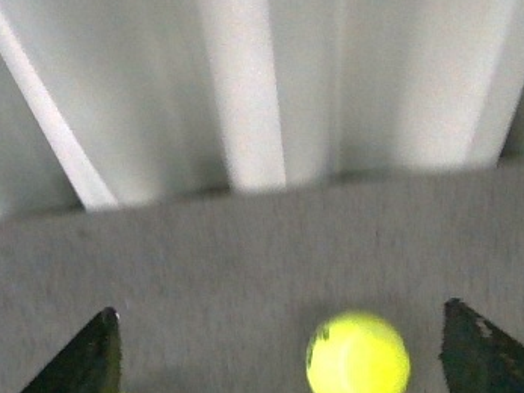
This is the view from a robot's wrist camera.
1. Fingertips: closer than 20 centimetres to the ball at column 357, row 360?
Nope.
